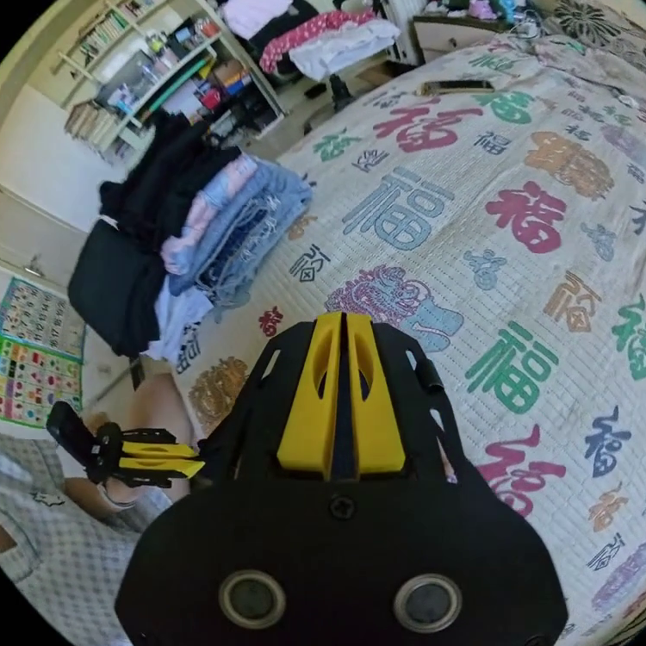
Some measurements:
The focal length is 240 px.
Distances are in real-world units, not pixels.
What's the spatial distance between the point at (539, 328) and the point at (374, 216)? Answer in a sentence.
The segment joining the point at (539, 328) and the point at (374, 216) has a length of 28.6 centimetres.

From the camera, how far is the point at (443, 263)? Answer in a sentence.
The point at (443, 263) lies at roughly 28.6 centimetres from the camera.

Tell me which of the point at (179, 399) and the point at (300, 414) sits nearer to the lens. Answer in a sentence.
Between the point at (179, 399) and the point at (300, 414), the lens is nearest to the point at (300, 414).

